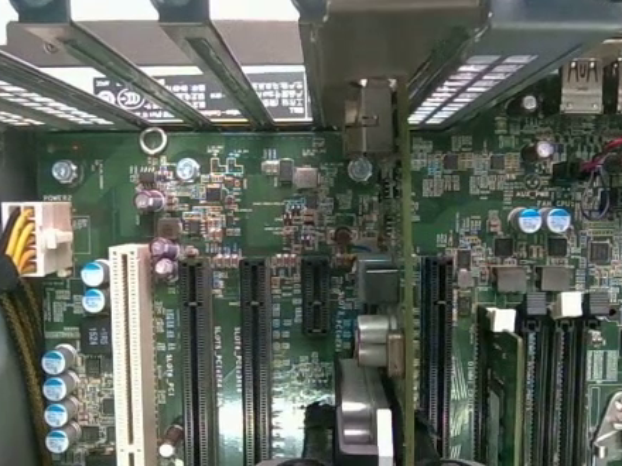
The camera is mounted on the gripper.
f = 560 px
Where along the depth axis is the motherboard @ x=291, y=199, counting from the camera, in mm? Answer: 190 mm
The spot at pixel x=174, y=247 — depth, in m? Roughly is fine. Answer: 0.19 m
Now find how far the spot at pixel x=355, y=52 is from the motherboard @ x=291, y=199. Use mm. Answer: 91 mm
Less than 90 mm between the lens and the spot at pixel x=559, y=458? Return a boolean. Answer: False
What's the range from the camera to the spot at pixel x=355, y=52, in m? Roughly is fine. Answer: 0.10 m
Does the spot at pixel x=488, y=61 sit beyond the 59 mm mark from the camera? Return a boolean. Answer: True
